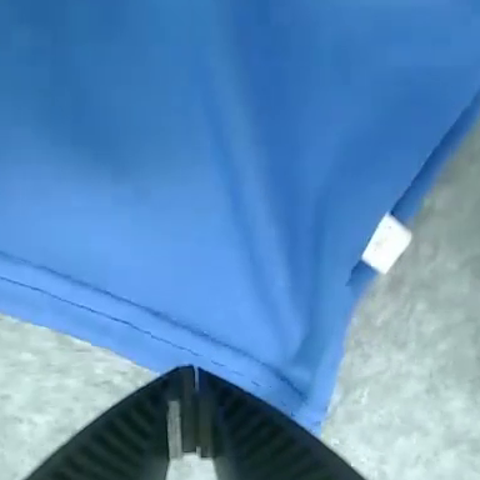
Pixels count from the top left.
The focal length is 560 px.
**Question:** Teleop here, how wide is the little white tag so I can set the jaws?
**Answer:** approx. 1.6 cm

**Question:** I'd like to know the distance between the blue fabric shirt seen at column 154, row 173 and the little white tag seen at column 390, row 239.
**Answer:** approx. 7.7 cm

